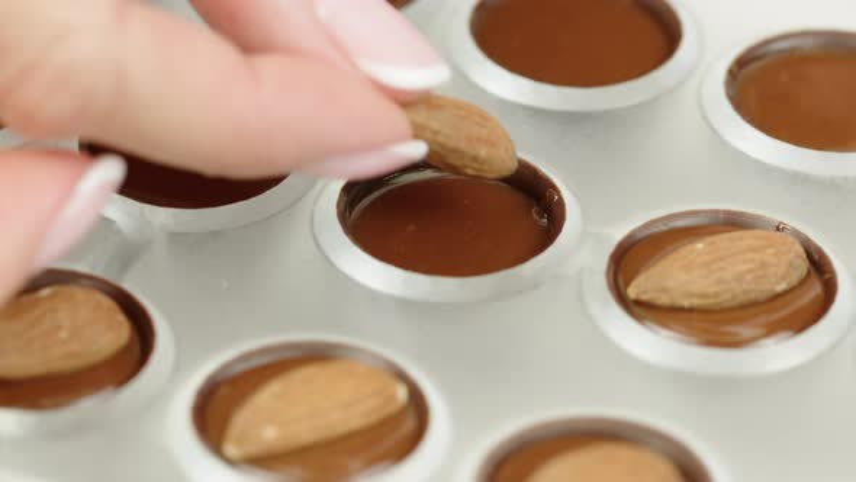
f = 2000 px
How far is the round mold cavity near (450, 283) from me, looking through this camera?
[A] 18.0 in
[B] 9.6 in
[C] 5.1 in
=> B
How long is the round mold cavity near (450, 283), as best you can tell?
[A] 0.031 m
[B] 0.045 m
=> A
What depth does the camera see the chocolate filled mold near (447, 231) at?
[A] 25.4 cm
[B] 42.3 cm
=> A
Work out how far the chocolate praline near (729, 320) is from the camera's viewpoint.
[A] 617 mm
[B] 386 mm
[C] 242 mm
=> C
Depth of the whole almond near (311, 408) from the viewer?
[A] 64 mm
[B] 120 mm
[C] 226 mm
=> C
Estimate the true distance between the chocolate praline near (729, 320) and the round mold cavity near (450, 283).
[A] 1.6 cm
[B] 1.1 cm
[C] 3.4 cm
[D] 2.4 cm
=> C
